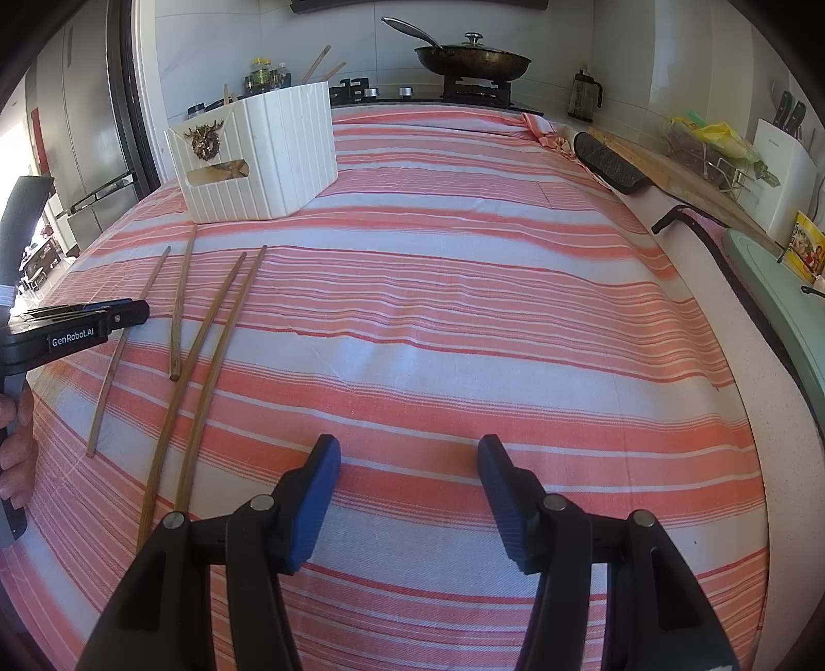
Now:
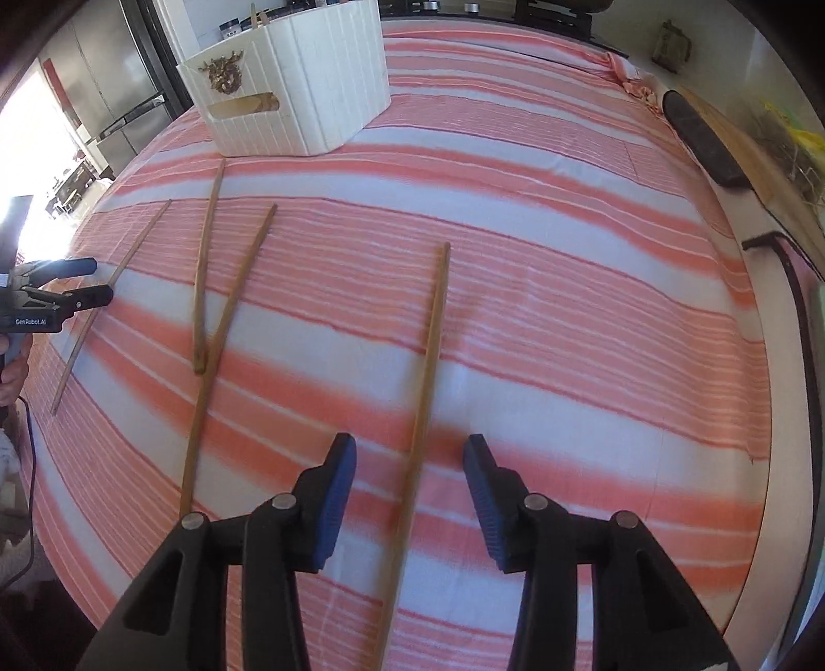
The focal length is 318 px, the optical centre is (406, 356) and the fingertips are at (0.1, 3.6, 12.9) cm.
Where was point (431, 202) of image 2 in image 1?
[376, 241]
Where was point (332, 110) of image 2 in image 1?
[292, 179]
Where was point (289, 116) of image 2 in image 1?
[256, 182]
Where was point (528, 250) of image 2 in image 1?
[459, 264]
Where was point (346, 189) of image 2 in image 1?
[304, 239]
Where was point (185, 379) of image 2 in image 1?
[160, 388]
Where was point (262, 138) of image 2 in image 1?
[231, 204]
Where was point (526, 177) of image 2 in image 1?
[453, 217]
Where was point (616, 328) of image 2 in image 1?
[548, 307]
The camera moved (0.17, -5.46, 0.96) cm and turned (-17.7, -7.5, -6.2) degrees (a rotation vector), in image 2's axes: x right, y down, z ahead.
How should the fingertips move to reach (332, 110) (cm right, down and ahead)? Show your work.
Match in image 1: (292, 179)
Lens distortion: too large to triangulate
Depth by eye ≈ 18.3 cm
Right of the camera ≈ -5.6 cm
Down from the camera ≈ -18.8 cm
From the fingertips = (right, down, depth) - fingertips = (-5.6, -18.8, 18.3) - (0.1, 3.6, 12.9) = (-5.7, -22.4, 5.4) cm
Between the fingers? no
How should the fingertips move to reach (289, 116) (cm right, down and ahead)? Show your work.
Match in image 1: (256, 182)
Lens distortion: too large to triangulate
Depth by eye ≈ 17.5 cm
Right of the camera ≈ -8.8 cm
Down from the camera ≈ -18.0 cm
From the fingertips = (right, down, depth) - fingertips = (-8.8, -18.0, 17.5) - (0.1, 3.6, 12.9) = (-8.9, -21.6, 4.6) cm
Between the fingers? no
